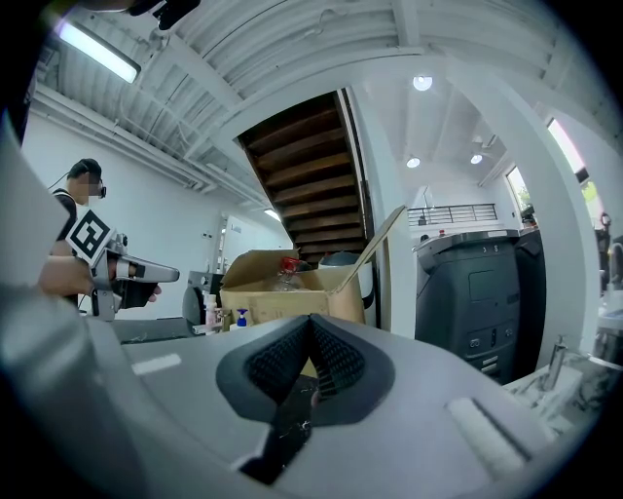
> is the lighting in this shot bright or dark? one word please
bright
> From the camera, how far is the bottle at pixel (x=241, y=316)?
0.42m
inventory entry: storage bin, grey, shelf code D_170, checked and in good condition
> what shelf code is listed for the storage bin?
D_170
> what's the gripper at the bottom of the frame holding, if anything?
nothing that i can see
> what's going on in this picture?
a fisheye view over a gripper shows an open cardboard box in a bright white room, with a wooden staircase behind it and a person in a dark cap off to the left.
